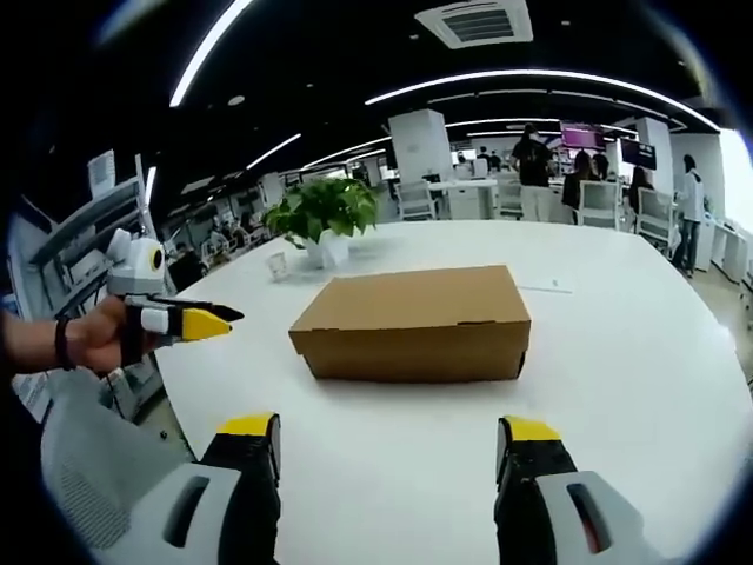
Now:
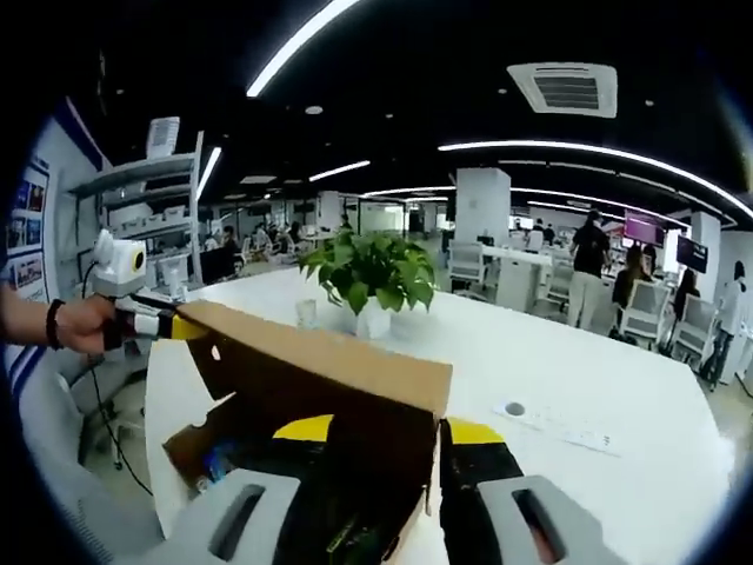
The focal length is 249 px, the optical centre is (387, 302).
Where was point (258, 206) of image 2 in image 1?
[204, 211]
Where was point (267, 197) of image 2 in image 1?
[210, 199]
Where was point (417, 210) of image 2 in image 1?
[358, 168]
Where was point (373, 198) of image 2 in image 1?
[313, 168]
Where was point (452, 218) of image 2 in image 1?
[394, 166]
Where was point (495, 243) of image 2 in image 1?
[441, 178]
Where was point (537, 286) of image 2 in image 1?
[490, 210]
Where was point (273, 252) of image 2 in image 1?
[231, 249]
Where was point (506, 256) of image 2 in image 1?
[452, 186]
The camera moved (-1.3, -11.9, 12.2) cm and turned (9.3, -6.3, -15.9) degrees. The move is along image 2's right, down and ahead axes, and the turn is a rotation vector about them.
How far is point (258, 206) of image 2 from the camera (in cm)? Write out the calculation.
Same point in image 1: (204, 211)
Lens distortion: too large to triangulate
Estimated depth ≈ 520.0 cm
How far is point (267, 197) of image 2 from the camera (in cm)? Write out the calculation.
Same point in image 1: (210, 199)
Lens distortion: too large to triangulate
Estimated depth ≈ 525.6 cm
